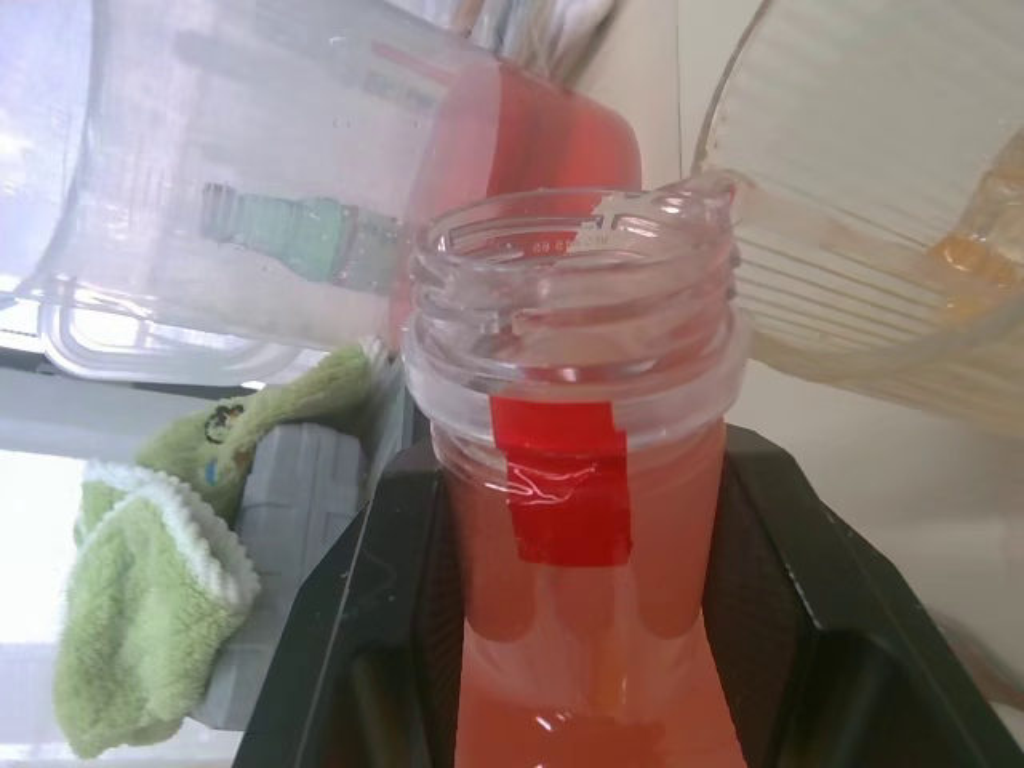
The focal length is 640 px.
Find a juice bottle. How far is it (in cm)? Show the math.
Position in the image: (584, 612)
Opposite edges: (447, 476), (719, 476)
Apparent span = 719 - 447 = 272 px
Real span ≈ 3.0 cm
Depth = focal length · real span / apparent span = 640 · 3.0 / 272 = 7.1 cm
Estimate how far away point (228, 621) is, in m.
0.212
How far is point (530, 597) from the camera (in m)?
0.072
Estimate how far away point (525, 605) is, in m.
0.073
